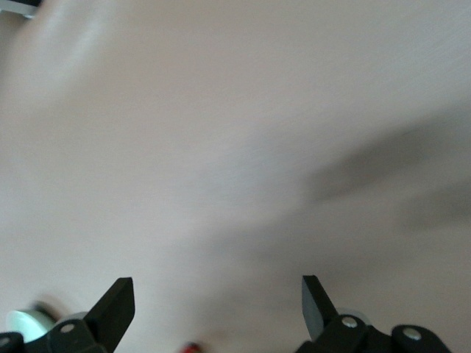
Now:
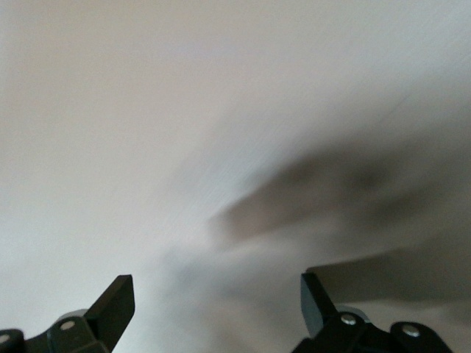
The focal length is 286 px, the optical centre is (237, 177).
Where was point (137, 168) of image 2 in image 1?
[207, 149]
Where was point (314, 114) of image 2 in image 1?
[350, 130]
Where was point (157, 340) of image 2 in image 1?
[193, 282]
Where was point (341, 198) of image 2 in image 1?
[359, 184]
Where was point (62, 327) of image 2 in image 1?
on the gripper
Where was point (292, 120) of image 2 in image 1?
[335, 132]
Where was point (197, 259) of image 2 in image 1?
[244, 220]
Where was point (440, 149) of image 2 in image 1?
[422, 161]
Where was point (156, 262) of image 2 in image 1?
[207, 221]
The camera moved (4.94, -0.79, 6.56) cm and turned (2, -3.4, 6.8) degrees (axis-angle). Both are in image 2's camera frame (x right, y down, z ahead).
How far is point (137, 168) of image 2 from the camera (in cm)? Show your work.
Match in image 1: (207, 149)
Lens distortion: small
With the camera's turn undone = (207, 149) rotated by (-2, 3.4, -6.8) degrees = (222, 162)
Parallax in x = 222 - 137 = 85 px
Pixels from centre = 222 - 237 = -15 px
Depth = (focal length · move right - pixels from centre · move ahead) / parallax = (286 · 4.94 - (-15) · 6.56) / 85 = (1412.84 - (-98.4)) / 85 = 1511.24 / 85 = 17.8 cm
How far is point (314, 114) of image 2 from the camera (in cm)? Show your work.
Match in image 1: (350, 130)
Lens distortion: small
With the camera's turn undone = (350, 130) rotated by (-2, 3.4, -6.8) degrees = (363, 125)
Parallax in x = 363 - 314 = 49 px
Pixels from centre = 363 - 237 = 126 px
Depth = (focal length · move right - pixels from centre · move ahead) / parallax = (286 · 4.94 - 126 · 6.56) / 49 = (1412.84 - 826.56) / 49 = 586.28 / 49 = 12.0 cm
